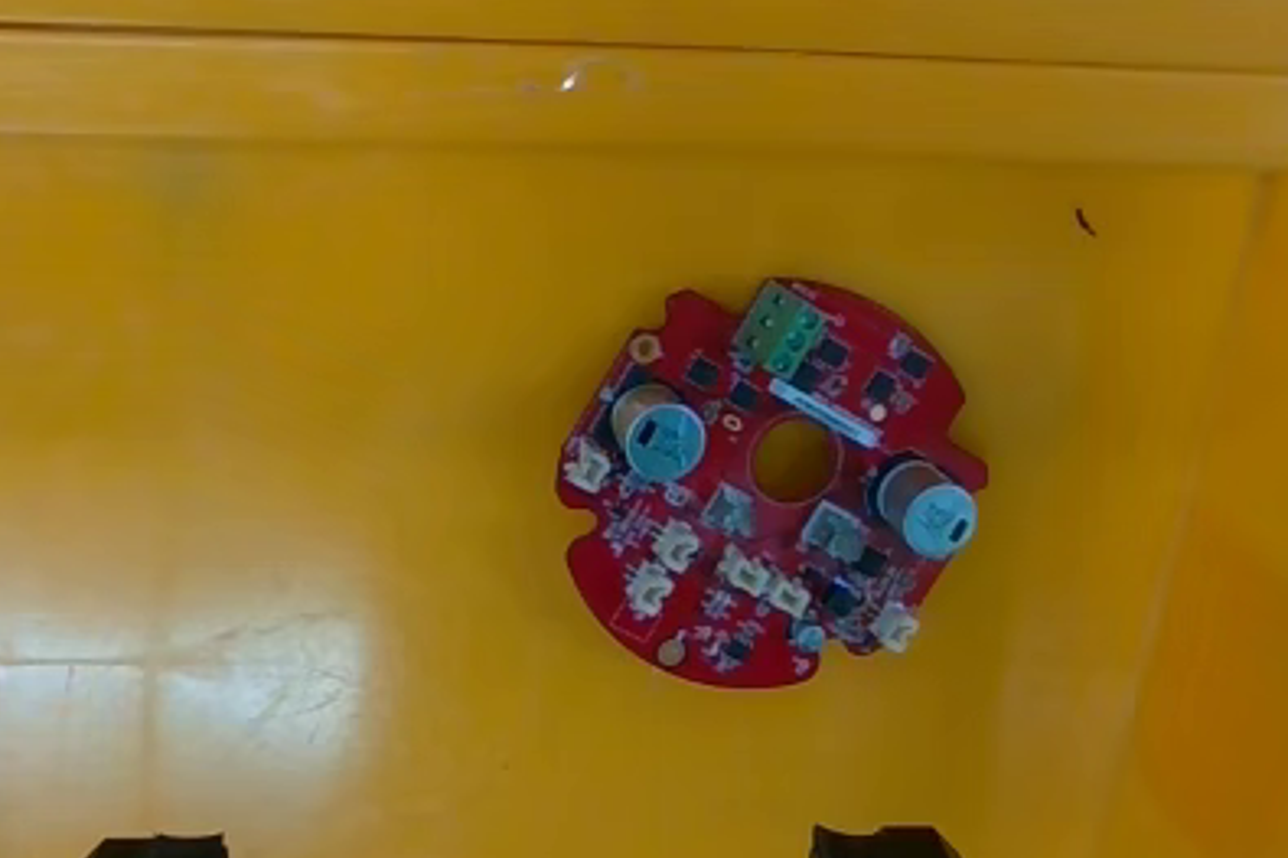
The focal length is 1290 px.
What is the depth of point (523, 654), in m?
0.29
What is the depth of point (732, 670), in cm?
28.2
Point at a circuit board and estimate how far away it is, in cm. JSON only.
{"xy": [683, 549], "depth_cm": 27.0}
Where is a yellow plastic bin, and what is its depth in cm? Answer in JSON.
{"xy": [161, 318], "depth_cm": 25.9}
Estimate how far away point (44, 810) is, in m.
0.30
